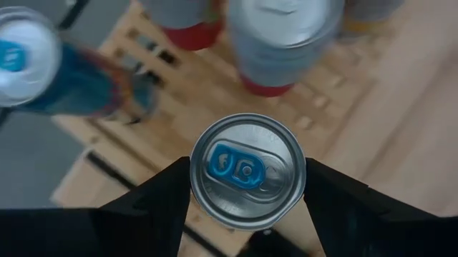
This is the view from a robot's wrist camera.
Drawing a vertical divider line midway between the blue can at (61, 79) and the silver can at (248, 160), which side of it is the blue can at (61, 79) on, left or right?
Answer:
Left.
If a loop walks image rows from top to bottom, which of the silver can at (248, 160) or the blue can at (61, 79) does it hit first?
Answer:
The blue can.
Reading the image from its right edge, does the silver can at (248, 160) come later than the blue can at (61, 79)?
Answer:
No.
